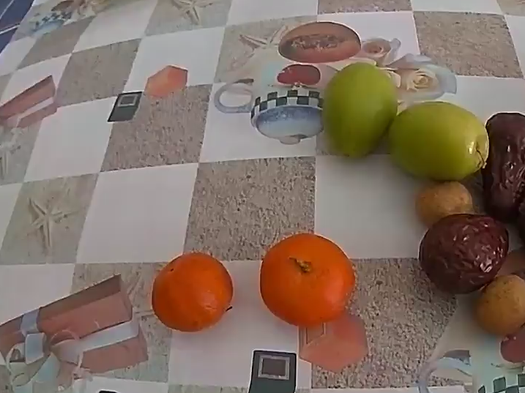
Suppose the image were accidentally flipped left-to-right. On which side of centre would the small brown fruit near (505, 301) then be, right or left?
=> left
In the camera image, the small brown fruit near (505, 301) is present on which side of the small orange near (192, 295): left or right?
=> right
